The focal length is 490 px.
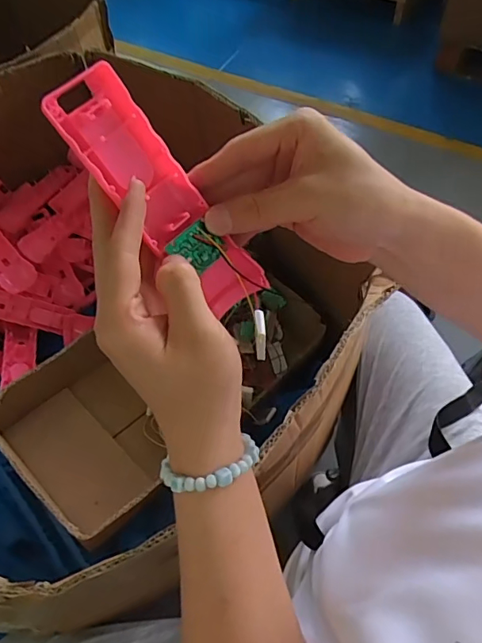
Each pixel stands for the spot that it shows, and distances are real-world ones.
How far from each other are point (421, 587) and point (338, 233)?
18.3cm

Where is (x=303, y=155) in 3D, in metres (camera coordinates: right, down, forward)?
(0.035, -0.093, 0.274)

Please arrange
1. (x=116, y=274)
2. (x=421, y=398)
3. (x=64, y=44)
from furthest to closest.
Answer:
(x=64, y=44) > (x=421, y=398) > (x=116, y=274)

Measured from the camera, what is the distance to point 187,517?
271mm

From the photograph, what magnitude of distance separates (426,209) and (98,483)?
0.506 meters

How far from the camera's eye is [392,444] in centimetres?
58.6

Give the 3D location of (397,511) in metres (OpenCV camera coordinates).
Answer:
(0.102, 0.124, 0.319)

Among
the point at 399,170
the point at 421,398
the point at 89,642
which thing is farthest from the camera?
the point at 399,170

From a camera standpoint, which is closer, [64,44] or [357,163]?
[357,163]

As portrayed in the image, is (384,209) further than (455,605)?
Yes

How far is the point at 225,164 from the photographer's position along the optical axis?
0.285m

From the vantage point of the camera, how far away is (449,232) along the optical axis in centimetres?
29.0

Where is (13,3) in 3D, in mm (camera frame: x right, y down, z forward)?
(-557, -779, 1200)

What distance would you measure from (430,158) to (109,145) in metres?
1.713

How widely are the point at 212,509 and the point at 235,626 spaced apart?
0.195ft

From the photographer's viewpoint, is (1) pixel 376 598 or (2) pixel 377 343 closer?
(1) pixel 376 598

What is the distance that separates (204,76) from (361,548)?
8.522ft

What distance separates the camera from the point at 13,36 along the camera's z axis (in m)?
1.286

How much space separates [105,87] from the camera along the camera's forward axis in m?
0.261

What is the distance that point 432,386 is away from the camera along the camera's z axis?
613mm

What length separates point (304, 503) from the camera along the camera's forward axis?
1.065 metres

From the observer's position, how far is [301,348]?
734 millimetres

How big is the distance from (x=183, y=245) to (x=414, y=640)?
0.215 m
